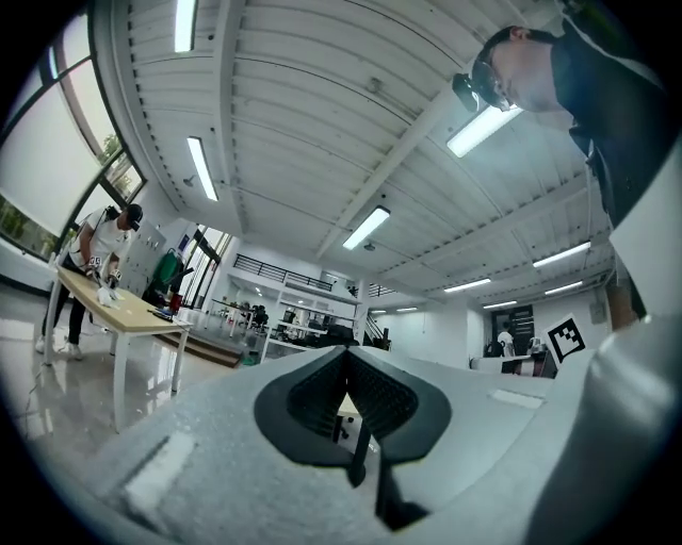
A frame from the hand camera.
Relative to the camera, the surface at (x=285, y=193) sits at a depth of 7.8 ft.
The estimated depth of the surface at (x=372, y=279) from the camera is 14.9 ft.
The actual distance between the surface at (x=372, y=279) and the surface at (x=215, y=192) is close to 13.4 ft.
